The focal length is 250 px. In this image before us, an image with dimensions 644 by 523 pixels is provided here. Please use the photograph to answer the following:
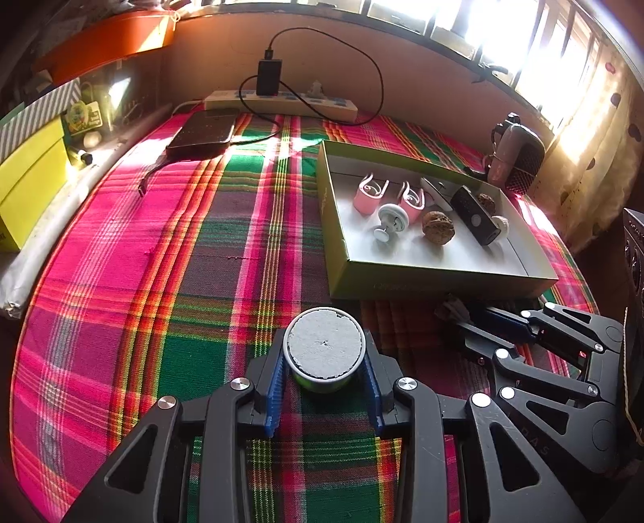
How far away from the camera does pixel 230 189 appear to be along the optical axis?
195 millimetres

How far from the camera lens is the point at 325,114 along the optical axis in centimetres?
34.5

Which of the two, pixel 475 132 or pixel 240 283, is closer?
pixel 240 283

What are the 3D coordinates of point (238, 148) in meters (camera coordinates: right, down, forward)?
(-0.092, -0.139, 0.240)

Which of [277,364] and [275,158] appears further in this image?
[275,158]

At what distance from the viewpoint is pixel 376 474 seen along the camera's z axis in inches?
3.62

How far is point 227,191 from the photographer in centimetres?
19.3

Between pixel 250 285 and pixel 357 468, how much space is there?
119mm

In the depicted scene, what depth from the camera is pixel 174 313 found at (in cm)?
12.3

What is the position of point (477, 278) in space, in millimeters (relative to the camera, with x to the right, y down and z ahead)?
(103, 3, 141)

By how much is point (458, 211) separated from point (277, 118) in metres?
0.29

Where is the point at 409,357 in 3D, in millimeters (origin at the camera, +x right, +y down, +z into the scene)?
(52, 50, 135)

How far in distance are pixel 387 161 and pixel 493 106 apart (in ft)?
1.65

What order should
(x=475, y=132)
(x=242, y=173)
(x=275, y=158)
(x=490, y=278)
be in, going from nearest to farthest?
(x=490, y=278) → (x=242, y=173) → (x=275, y=158) → (x=475, y=132)

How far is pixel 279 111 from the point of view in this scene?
332mm

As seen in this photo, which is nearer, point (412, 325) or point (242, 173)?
point (412, 325)

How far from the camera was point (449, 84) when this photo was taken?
1.237ft

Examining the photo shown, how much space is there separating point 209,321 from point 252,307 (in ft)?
0.09

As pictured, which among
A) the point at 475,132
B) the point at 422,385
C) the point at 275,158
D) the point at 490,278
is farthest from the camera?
the point at 475,132

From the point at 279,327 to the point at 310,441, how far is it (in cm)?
6.3

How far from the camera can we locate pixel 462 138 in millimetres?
487

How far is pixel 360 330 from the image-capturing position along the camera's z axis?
0.337 feet

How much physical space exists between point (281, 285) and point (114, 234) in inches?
5.76
